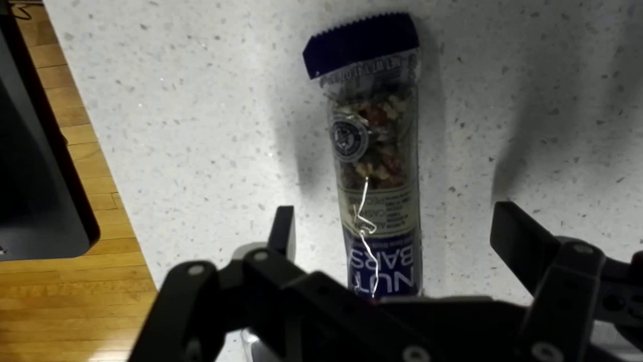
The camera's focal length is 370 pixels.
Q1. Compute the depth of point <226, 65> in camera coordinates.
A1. It's 158 mm away.

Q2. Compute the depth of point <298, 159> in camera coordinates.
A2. It's 174 mm away.

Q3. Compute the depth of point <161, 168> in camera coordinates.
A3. It's 181 mm away.

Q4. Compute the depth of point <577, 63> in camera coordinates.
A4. It's 147 mm away.

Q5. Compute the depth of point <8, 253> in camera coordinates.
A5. It's 312 mm away.

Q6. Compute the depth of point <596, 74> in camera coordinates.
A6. It's 148 mm away.

